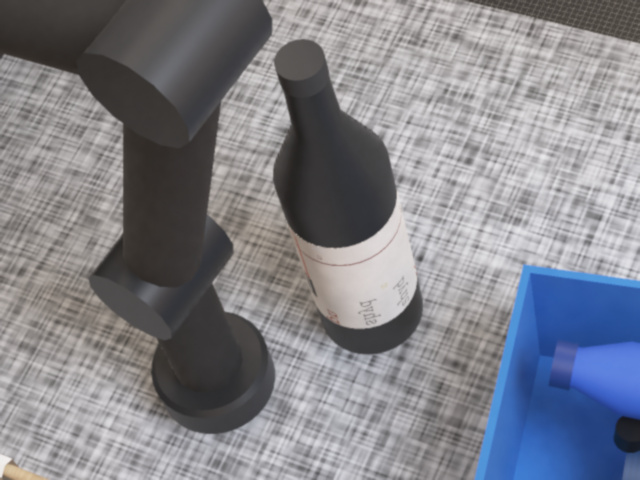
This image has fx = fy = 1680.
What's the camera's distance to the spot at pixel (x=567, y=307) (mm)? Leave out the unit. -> 1114
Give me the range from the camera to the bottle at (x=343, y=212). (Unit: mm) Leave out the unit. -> 1052
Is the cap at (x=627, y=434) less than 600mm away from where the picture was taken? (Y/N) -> N
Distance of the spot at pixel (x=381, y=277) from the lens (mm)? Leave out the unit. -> 1128
